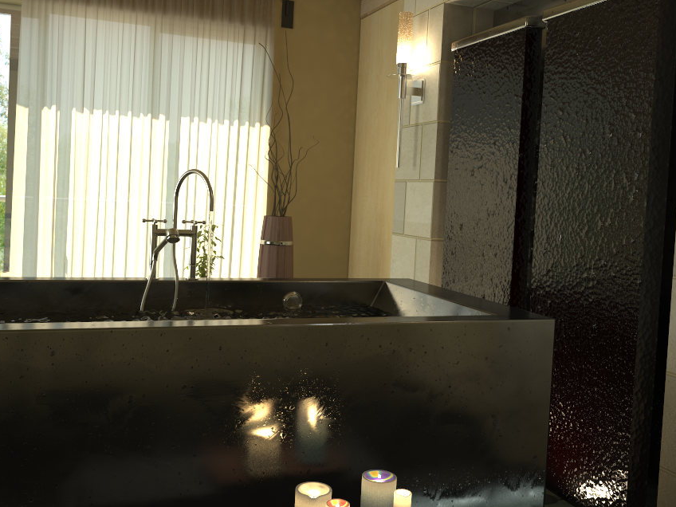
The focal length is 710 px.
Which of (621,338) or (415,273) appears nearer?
(621,338)

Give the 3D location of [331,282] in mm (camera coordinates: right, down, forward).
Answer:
(-31, 129, 3151)

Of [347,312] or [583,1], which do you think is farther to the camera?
[347,312]

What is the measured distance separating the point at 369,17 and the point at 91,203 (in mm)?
2460

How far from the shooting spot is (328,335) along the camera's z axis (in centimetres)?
211

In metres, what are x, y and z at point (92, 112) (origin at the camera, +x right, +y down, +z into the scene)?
(-1.67, -0.96, 4.73)

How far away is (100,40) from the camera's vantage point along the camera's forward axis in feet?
15.5

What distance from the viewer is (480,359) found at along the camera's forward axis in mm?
2315

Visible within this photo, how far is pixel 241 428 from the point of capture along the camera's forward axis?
2.04m

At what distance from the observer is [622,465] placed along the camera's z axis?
2.51 metres

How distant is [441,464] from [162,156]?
132 inches

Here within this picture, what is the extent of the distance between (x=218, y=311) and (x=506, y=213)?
52.1 inches

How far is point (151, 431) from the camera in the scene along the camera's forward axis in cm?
194

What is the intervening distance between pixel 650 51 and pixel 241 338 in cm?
166

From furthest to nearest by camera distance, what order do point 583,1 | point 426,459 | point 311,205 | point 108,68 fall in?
point 311,205 → point 108,68 → point 583,1 → point 426,459

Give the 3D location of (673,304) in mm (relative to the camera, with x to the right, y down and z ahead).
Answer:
(1067, 160, 2287)

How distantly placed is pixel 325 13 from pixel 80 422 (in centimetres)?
418

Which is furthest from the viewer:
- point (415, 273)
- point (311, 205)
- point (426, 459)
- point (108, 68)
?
point (311, 205)

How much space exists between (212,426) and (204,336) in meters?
0.26

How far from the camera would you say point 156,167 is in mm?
4923

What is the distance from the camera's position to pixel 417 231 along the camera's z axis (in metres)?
3.87

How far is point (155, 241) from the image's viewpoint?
288 cm

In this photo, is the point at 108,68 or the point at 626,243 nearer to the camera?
the point at 626,243
